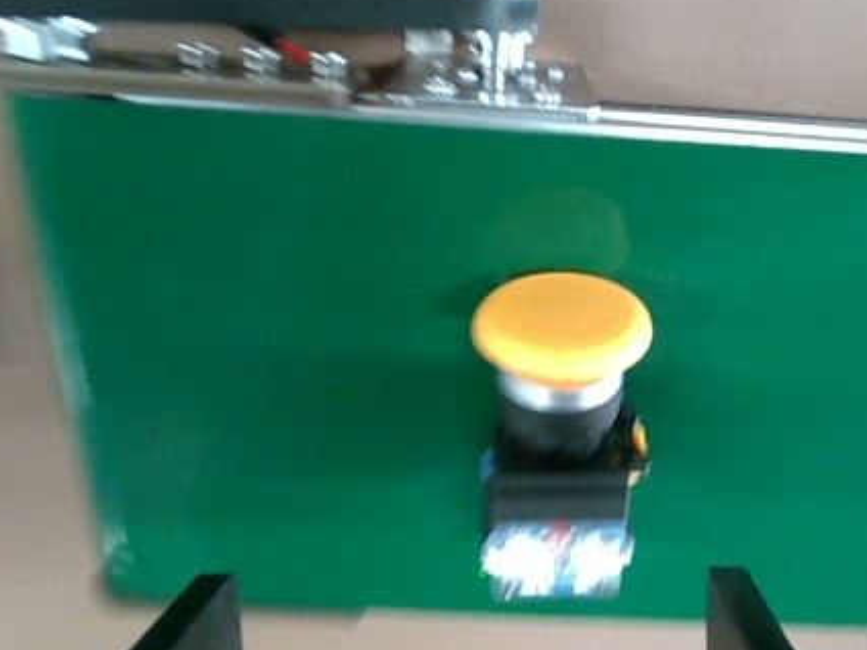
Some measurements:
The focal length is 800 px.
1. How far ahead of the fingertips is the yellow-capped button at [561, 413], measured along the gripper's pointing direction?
0.9 in
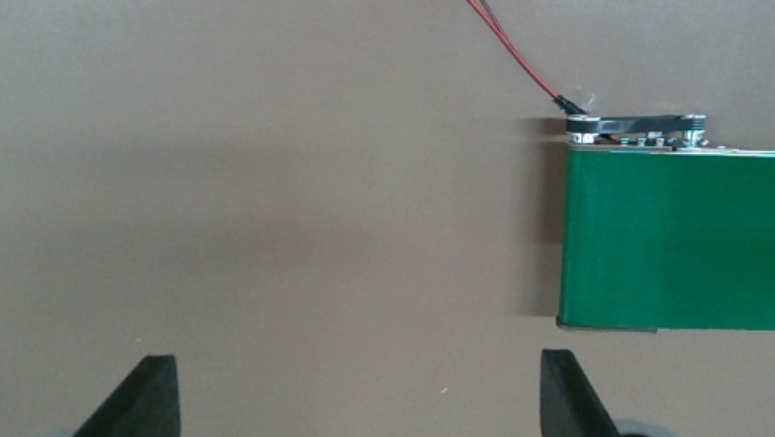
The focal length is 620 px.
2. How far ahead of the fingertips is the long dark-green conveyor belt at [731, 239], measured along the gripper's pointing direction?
12.9 in
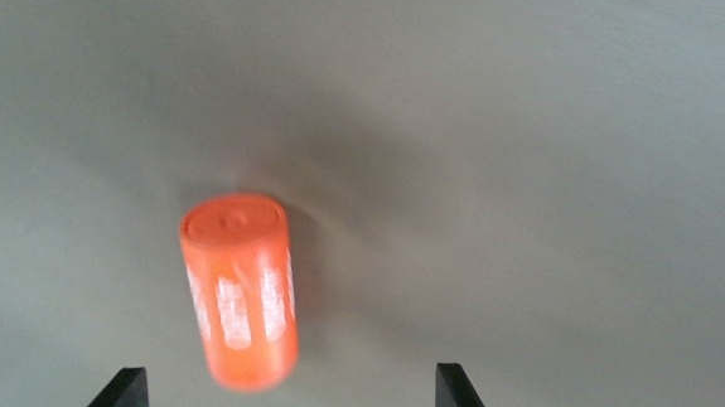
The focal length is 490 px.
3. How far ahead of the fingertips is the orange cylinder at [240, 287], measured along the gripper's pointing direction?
1.7 in
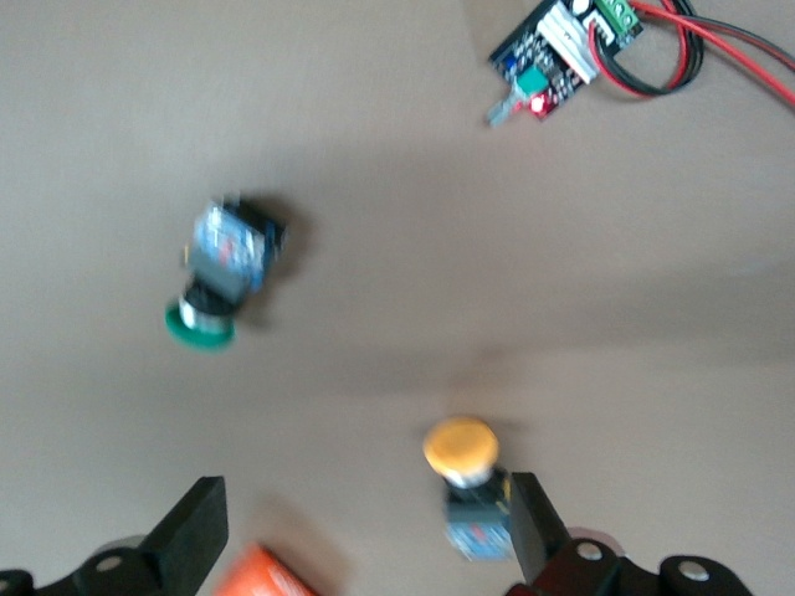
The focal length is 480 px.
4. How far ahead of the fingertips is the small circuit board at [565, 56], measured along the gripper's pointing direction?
1.5 in
